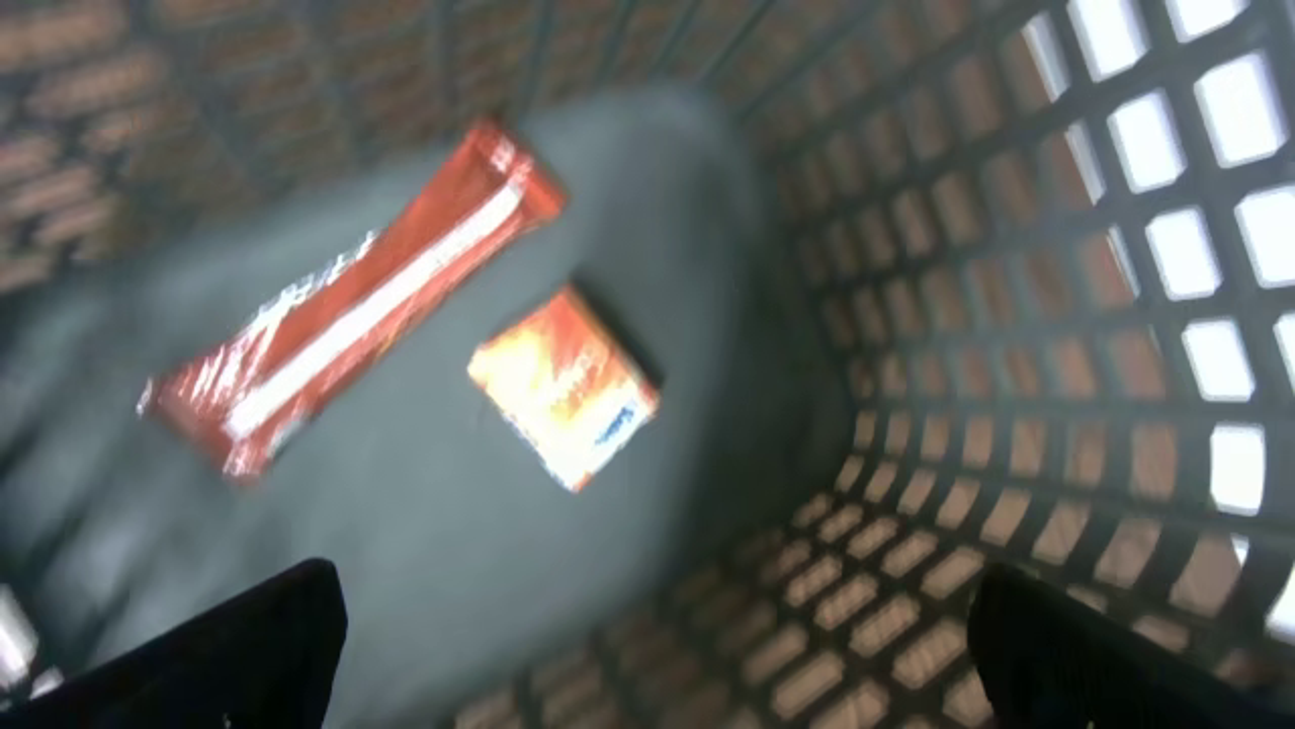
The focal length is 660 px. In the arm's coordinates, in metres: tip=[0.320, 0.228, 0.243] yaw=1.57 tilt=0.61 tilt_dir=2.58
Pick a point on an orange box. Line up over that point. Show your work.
Orange box: at (559, 377)
Going straight down, the gripper lands at: (481, 458)
Gap right in the picture: about 0.029 m
Gap up in the picture: about 0.037 m
Picture right, in the arm's axes = (cos(yaw), sin(yaw)) = (cos(1.57), sin(1.57)) = (0.001, 1.000)
Picture up, in the arm's axes = (-sin(yaw), cos(yaw)) = (-1.000, 0.001)
Move = gap right * picture right + gap up * picture up = 0.029 * (0.001, 1.000) + 0.037 * (-1.000, 0.001) = (-0.037, 0.029) m
Target = tip + move = (0.320, 0.228) + (-0.037, 0.029) = (0.283, 0.257) m
Distance to move = sqrt((-0.037)^2 + 0.029^2) = 0.047 m
Lined up before the move (within 0.02 m)? 0.047 >= 0.02, so no
